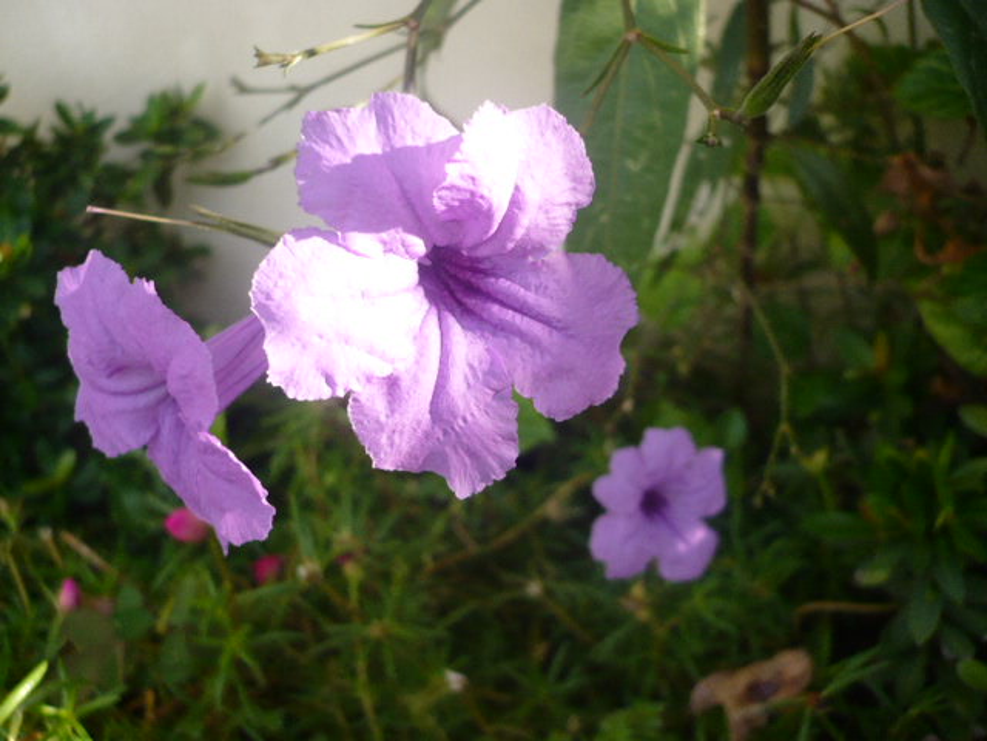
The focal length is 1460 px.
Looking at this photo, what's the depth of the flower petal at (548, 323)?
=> Depth: 20.1 centimeters.
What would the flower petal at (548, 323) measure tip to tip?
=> I make the flower petal at (548, 323) about 2.9 centimeters.
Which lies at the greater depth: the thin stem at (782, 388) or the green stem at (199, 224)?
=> It would be the thin stem.
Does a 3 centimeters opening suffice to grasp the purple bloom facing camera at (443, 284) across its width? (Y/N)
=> N
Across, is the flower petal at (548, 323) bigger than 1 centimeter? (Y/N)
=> Y
